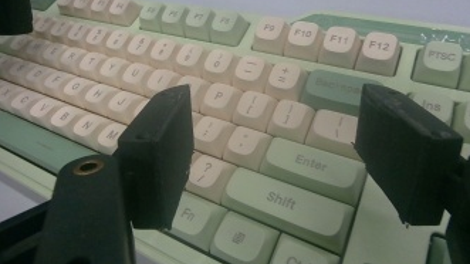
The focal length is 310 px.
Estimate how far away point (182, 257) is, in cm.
12.2
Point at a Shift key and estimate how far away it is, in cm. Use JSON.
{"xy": [286, 206], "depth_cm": 11.7}
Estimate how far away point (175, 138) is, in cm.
8.2
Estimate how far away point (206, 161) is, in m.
0.136
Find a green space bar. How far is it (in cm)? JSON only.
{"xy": [47, 149], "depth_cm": 15.9}
